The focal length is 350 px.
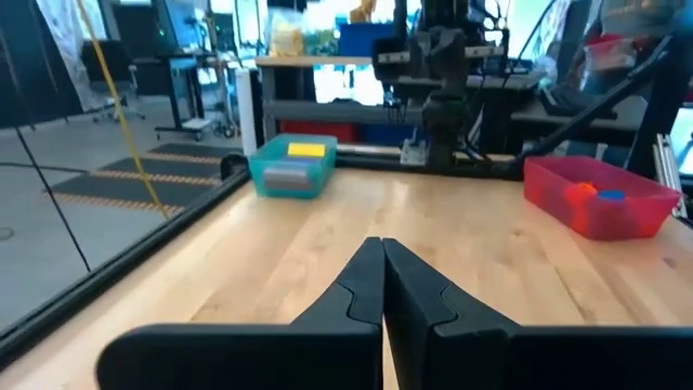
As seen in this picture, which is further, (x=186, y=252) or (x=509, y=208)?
(x=509, y=208)

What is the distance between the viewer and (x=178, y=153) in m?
3.747

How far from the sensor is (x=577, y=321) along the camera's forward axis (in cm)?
34.0

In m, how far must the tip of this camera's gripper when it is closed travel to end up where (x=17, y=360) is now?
0.360

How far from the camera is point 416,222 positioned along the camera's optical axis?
0.529m

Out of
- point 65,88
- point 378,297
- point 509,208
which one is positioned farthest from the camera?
point 65,88

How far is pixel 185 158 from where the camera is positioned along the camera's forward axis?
359.2cm

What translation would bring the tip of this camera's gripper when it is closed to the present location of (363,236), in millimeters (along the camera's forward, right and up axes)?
(380, 9, -33)

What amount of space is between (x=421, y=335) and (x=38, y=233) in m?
2.873

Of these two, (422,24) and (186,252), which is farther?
(422,24)

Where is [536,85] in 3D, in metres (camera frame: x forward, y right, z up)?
(1.139, 0.612, 0.373)

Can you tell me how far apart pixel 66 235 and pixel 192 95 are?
2.918 m

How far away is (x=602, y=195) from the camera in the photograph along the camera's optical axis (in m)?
0.458

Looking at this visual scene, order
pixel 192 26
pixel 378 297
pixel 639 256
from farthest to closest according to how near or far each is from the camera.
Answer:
pixel 192 26 → pixel 639 256 → pixel 378 297

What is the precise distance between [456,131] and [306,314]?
26.54 inches

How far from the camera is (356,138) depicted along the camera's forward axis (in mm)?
2487

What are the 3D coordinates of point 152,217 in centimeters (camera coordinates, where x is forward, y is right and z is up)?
(237.6, -134.3, -12.4)

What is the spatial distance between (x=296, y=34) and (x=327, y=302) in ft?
8.324

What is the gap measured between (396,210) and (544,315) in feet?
0.872

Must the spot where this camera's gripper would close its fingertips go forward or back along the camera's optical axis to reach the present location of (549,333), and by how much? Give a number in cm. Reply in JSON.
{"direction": "back", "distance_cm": 7.4}

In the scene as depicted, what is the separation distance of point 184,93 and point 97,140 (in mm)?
1168

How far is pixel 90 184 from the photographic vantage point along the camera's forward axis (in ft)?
9.514

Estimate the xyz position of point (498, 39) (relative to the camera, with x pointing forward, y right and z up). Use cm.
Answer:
(47.5, 20.4, 21.8)

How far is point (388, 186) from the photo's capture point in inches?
25.86

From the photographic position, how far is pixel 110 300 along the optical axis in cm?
36.0

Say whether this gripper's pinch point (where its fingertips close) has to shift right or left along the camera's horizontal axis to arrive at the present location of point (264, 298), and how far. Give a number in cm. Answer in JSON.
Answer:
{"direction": "left", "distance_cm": 9.9}
